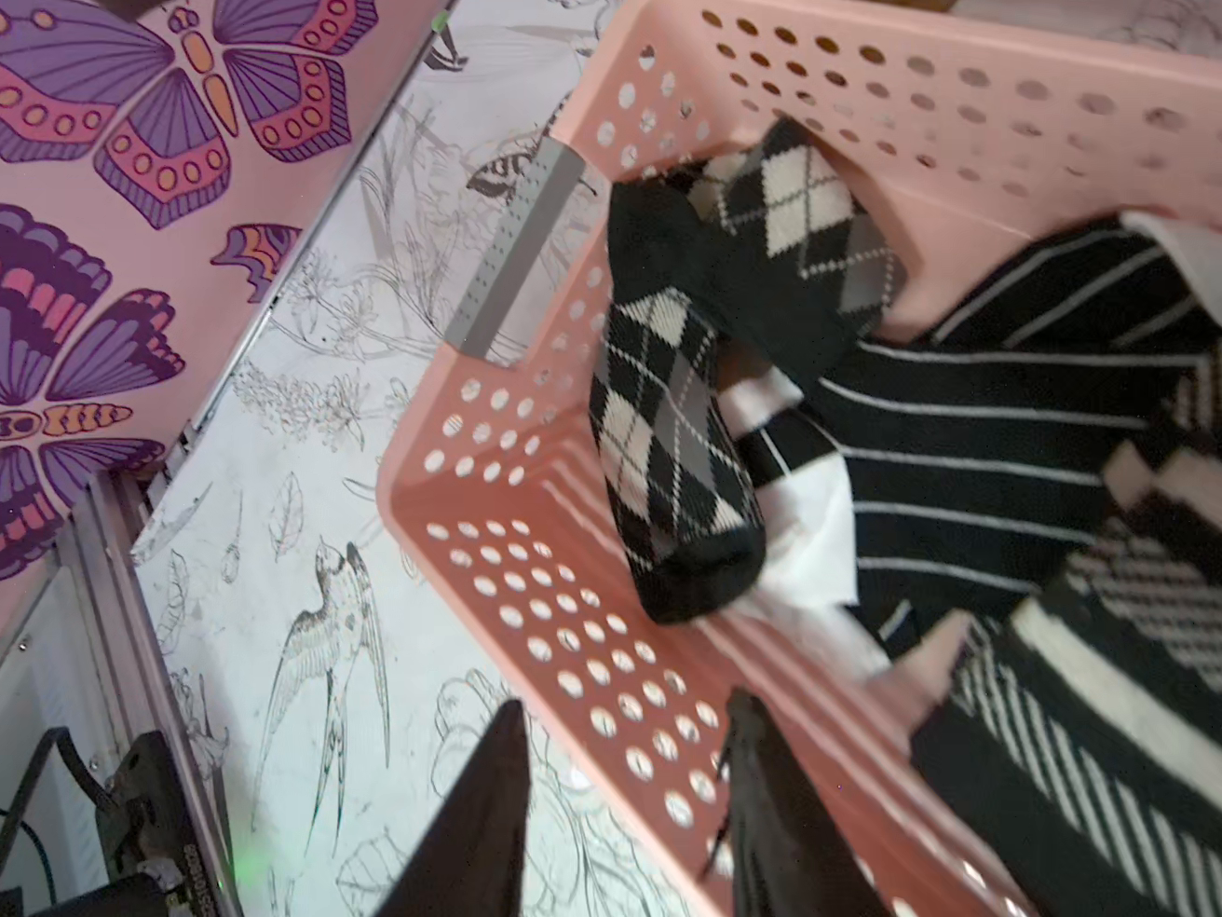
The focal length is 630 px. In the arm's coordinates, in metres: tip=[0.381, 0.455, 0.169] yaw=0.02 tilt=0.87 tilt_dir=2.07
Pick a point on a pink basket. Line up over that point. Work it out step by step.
Pink basket: pixel (993, 130)
Where the gripper would land: (829, 649)
Gap right in the image: about 0.068 m
Gap up in the image: about 0.141 m
Image right, in the arm's axes = (cos(yaw), sin(yaw)) = (cos(0.02), sin(0.02)) = (1.000, 0.020)
Image up, in the arm's axes = (-sin(yaw), cos(yaw)) = (-0.020, 1.000)
Move = gap right * image right + gap up * image up = 0.068 * (1.000, 0.020) + 0.141 * (-0.020, 1.000) = (0.065, 0.142) m
Target = tip + move = (0.381, 0.455) + (0.065, 0.142) = (0.446, 0.597) m
Distance to move = sqrt(0.065^2 + 0.142^2) = 0.156 m
Already lined up (within 0.02 m)? 0.156 >= 0.02, so no
